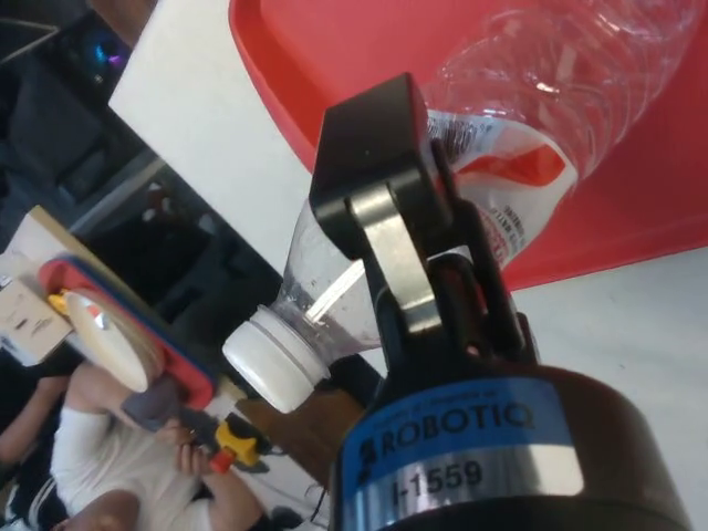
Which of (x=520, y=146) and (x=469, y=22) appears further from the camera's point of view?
(x=469, y=22)

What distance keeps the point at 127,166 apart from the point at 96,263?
0.445m

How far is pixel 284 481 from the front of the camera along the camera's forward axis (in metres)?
1.508

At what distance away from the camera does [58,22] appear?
5.394 feet

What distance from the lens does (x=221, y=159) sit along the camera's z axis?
22.56 inches

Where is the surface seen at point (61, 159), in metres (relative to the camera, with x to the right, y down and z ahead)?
(-0.665, -0.265, 1.532)

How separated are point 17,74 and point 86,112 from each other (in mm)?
352

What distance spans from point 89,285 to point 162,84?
28.67 inches

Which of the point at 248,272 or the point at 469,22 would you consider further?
the point at 248,272

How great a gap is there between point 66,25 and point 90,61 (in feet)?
0.288

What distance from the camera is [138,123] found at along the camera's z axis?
0.606 m

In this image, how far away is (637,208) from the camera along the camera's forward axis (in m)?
0.369

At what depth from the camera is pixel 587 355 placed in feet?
1.601

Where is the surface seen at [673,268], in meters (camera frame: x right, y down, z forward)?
(0.181, -0.005, 0.387)

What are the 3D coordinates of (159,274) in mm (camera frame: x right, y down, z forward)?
(-659, -7, 2266)

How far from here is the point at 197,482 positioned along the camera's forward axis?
6.163 ft

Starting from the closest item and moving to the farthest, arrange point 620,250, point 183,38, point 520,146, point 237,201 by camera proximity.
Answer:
point 520,146, point 620,250, point 183,38, point 237,201

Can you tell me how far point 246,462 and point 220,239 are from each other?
1.080 m

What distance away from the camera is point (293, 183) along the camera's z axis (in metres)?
0.536

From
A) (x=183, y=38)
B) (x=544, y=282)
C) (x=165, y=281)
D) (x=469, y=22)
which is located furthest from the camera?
(x=165, y=281)

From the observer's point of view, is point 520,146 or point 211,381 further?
point 211,381

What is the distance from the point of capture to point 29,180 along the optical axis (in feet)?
9.118

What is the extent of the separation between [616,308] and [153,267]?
2049 millimetres
